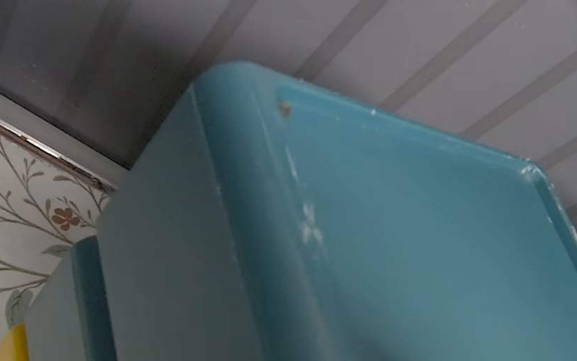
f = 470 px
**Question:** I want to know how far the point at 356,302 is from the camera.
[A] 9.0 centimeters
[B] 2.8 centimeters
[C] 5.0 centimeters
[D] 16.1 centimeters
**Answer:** A

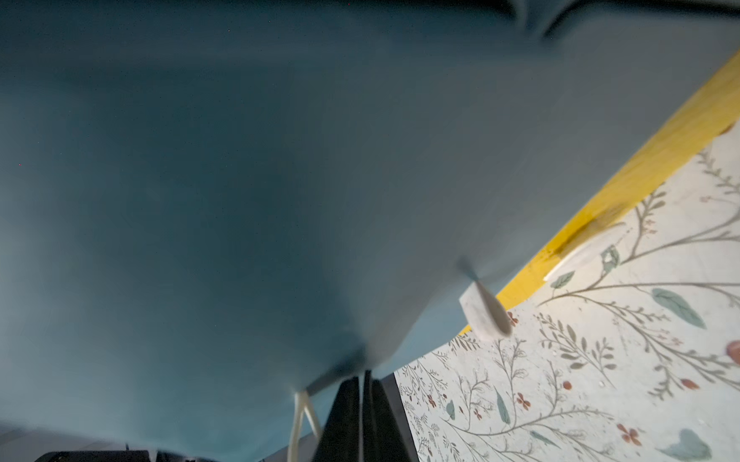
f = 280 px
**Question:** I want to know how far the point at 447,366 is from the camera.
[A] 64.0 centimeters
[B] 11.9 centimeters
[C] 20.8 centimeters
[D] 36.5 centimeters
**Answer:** D

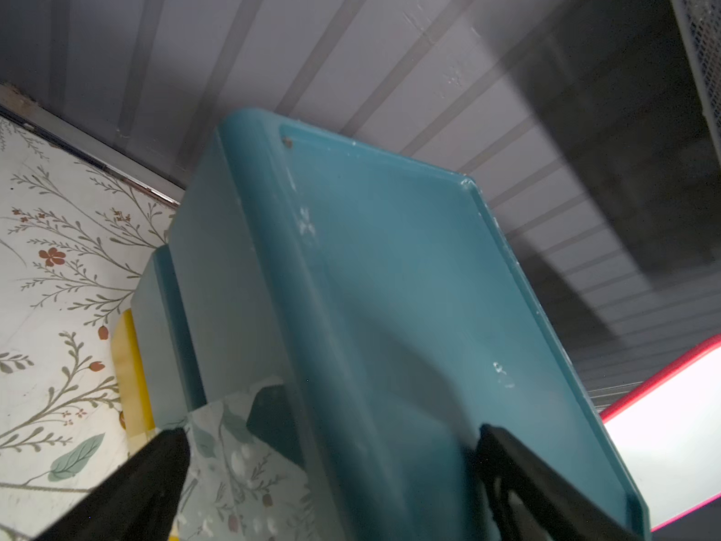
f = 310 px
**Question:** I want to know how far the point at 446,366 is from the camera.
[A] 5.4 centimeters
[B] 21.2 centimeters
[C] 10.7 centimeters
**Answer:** C

